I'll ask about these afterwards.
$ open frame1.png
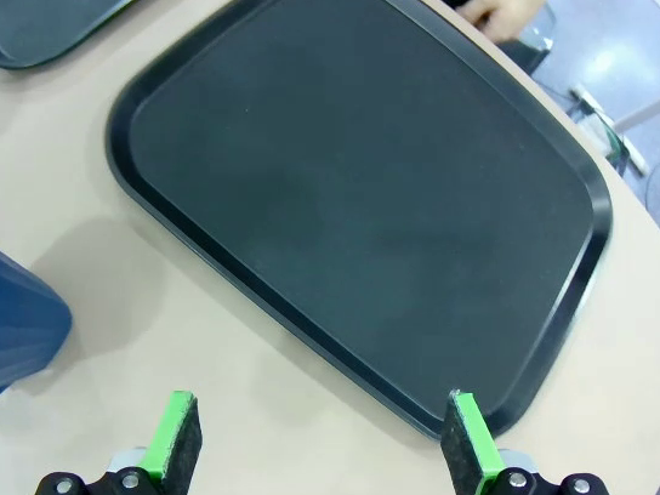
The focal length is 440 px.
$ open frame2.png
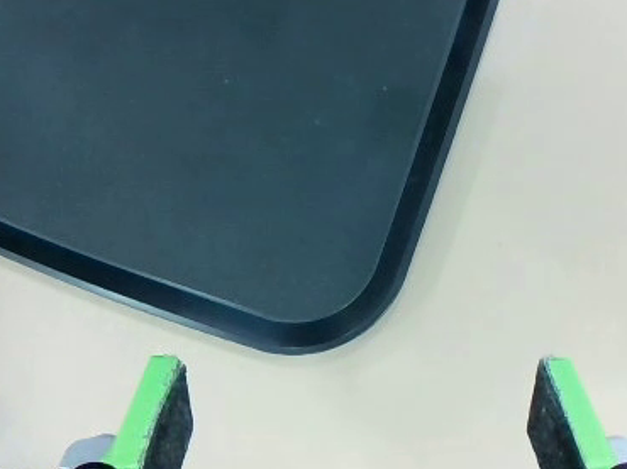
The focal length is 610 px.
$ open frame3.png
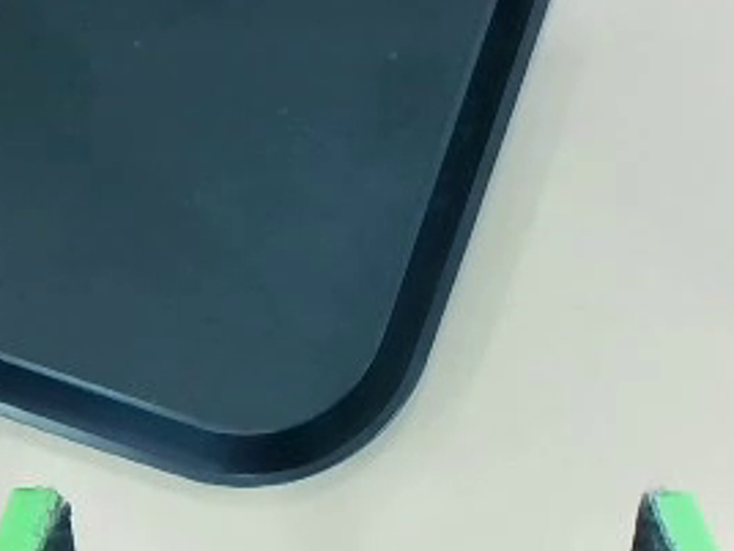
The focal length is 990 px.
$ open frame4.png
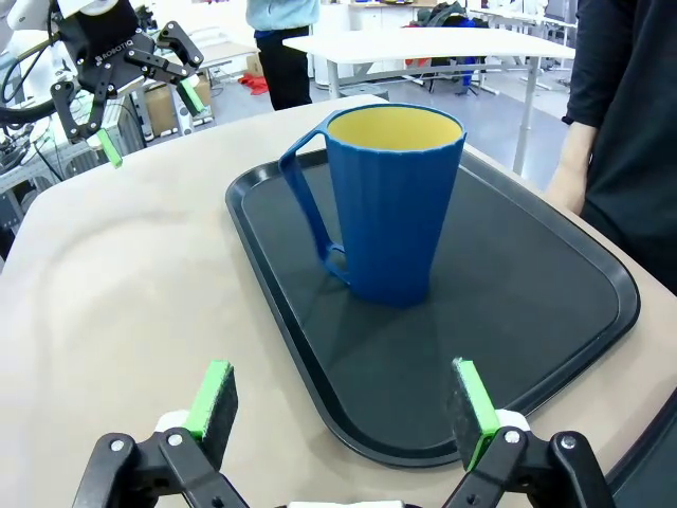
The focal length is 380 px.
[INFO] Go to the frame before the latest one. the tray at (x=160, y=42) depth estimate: 302 millimeters
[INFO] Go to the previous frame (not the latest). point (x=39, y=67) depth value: 300 millimeters
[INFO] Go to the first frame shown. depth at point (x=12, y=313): 144 millimeters
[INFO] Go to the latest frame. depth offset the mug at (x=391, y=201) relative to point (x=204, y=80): -2647 millimeters
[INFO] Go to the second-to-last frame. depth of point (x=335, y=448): 312 millimeters
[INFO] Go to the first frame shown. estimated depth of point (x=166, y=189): 256 millimeters
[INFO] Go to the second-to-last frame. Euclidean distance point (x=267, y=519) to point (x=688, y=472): 151 millimeters
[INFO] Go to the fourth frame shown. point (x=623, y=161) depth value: 326 millimeters
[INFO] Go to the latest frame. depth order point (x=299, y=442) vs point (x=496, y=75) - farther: Point (x=496, y=75)
